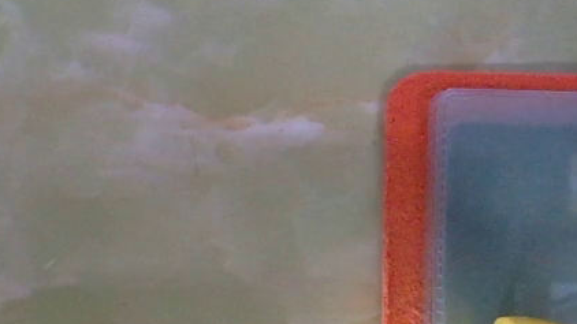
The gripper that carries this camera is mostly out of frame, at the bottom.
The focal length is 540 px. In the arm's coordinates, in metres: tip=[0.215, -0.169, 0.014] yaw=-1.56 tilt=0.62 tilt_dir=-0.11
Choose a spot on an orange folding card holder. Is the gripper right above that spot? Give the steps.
Orange folding card holder: at (408, 108)
Where the gripper would land: (216, 307)
Gap right in the picture: about 0.036 m
Gap up in the picture: about 0.037 m
Picture right, in the arm's axes = (cos(yaw), sin(yaw)) = (cos(-1.56), sin(-1.56)) = (0.011, -1.000)
Picture up, in the arm's axes = (-sin(yaw), cos(yaw)) = (1.000, 0.011)
Move = gap right * picture right + gap up * picture up = 0.036 * (0.011, -1.000) + 0.037 * (1.000, 0.011) = (0.037, -0.036) m
Goal = tip + move = (0.215, -0.169) + (0.037, -0.036) = (0.252, -0.205) m
Distance to move = sqrt(0.037^2 + (-0.036)^2) = 0.052 m
Lined up (within 0.02 m)? 0.052 >= 0.02, so no
